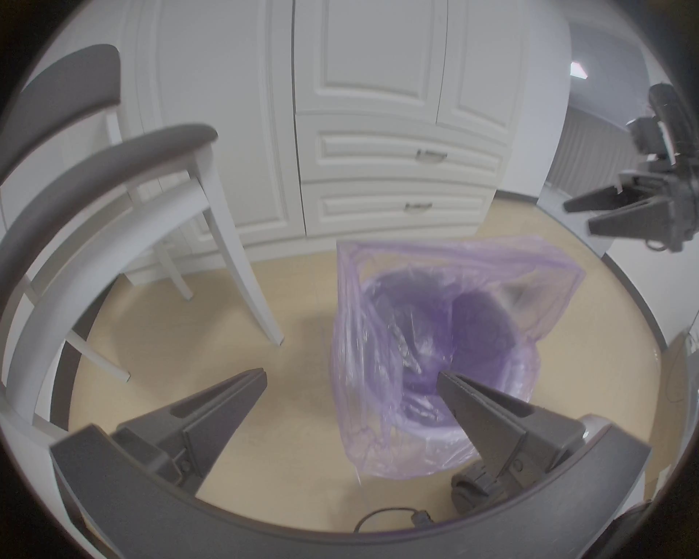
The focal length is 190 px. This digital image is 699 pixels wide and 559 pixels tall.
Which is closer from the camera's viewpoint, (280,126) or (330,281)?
(280,126)

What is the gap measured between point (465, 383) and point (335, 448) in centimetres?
34.8

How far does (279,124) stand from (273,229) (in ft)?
1.001

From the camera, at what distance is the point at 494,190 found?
0.633 m

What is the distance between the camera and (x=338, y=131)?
40.3 cm

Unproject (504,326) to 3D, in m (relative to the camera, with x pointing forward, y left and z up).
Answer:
(0.201, -0.204, -0.061)

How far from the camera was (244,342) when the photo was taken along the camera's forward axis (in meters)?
0.421

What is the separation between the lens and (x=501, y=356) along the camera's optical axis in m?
0.190

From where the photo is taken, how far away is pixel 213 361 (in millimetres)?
376

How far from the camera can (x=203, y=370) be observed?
357mm

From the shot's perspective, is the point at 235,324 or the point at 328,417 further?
the point at 235,324

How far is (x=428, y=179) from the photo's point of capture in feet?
1.818

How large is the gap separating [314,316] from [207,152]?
1.369 feet

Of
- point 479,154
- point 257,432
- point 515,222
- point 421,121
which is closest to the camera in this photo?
point 257,432

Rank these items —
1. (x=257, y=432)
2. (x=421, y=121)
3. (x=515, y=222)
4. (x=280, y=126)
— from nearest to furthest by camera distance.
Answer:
(x=257, y=432) < (x=280, y=126) < (x=421, y=121) < (x=515, y=222)

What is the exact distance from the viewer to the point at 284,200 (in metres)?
0.506

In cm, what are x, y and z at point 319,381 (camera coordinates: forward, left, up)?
(37.0, 6.3, -21.7)

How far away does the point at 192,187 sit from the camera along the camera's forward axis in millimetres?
152

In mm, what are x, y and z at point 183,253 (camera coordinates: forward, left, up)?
(510, 563, 92)

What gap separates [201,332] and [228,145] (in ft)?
1.624

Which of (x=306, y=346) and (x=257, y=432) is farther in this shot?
(x=306, y=346)

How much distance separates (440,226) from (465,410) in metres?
0.798

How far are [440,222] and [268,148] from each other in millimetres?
664
